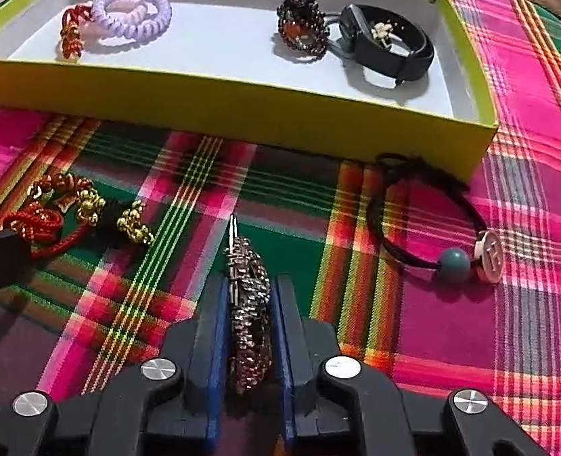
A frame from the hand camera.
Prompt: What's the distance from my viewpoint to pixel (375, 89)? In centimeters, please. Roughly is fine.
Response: 21 cm

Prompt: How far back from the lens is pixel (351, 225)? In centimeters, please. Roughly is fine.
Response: 16 cm

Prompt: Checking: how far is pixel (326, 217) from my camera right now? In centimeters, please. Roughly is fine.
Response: 16 cm

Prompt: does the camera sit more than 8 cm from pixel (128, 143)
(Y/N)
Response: Y

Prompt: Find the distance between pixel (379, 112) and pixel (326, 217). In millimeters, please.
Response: 45 mm

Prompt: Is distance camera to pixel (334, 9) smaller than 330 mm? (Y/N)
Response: Y

